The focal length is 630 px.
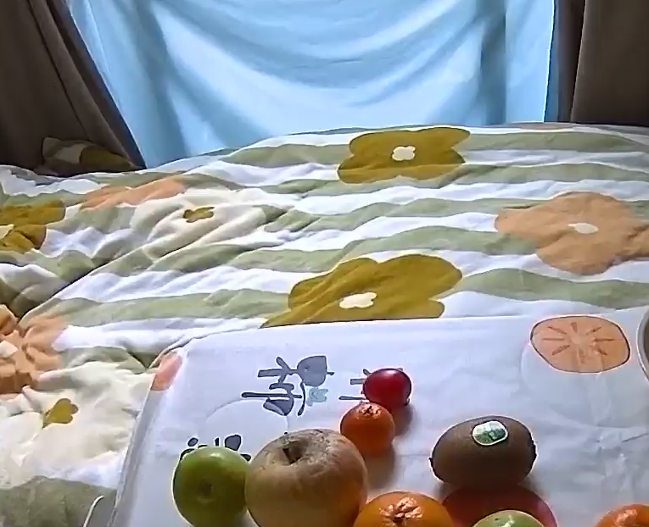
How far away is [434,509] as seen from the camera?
1.026 ft

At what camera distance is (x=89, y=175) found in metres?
1.50

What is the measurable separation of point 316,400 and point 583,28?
1.34 meters

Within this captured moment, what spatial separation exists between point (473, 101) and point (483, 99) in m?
0.03

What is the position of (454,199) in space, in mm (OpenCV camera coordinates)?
(231, -120, 1135)

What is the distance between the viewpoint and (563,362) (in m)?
0.46

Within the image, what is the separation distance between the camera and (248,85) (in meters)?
1.71

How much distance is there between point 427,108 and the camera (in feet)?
5.61

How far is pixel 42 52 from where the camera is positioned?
157.0 centimetres

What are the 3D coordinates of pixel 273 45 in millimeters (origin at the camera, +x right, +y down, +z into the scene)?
(-152, -599, 1654)

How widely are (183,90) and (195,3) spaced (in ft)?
0.82

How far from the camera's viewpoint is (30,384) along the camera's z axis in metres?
0.88

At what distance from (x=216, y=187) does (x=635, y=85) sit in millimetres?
1052

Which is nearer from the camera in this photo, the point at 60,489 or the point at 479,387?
the point at 479,387

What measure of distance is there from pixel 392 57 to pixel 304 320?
1.02m

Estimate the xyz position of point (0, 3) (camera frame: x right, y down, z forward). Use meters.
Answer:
(-0.897, -0.756, 1.472)

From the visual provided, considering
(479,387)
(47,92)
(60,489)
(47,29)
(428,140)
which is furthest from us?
(47,92)

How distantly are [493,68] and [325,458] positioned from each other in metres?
1.53

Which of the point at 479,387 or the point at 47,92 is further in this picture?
the point at 47,92

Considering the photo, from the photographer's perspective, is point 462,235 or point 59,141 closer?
point 462,235

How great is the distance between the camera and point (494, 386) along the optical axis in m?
0.45

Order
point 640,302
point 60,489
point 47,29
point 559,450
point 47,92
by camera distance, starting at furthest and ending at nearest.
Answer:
1. point 47,92
2. point 47,29
3. point 640,302
4. point 60,489
5. point 559,450

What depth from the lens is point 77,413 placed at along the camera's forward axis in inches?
31.19
